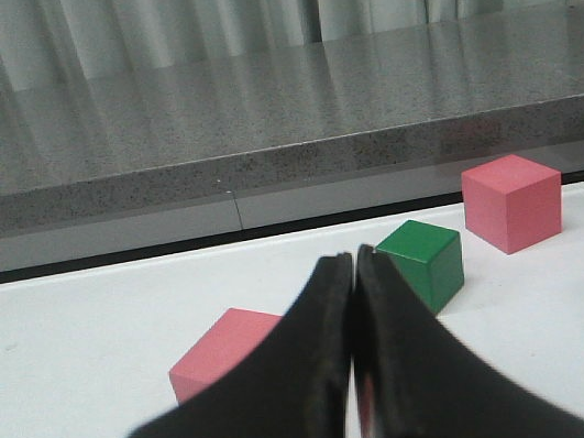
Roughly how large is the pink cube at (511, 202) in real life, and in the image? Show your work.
Physical size: about 8.9 cm
Edges: (510, 155), (513, 251)
Size in the image = sqrt((513 - 510)^2 + (251 - 155)^2) = 96 px
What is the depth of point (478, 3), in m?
1.140
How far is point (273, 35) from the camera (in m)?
1.126
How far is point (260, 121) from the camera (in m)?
0.608
